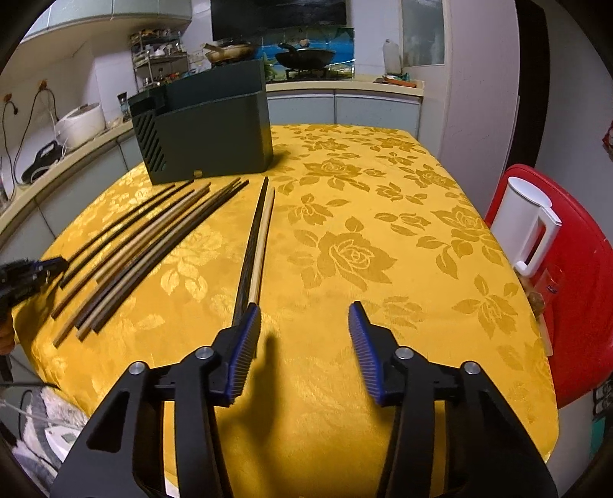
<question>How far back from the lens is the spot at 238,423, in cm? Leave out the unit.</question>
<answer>9.7</answer>
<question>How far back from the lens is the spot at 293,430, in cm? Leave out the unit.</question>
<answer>9.4</answer>
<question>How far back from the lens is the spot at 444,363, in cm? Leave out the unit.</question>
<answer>11.3</answer>
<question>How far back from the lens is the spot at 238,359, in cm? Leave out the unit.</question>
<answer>7.9</answer>
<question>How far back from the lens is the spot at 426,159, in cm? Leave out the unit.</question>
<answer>34.5</answer>
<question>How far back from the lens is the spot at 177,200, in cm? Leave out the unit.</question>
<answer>27.7</answer>
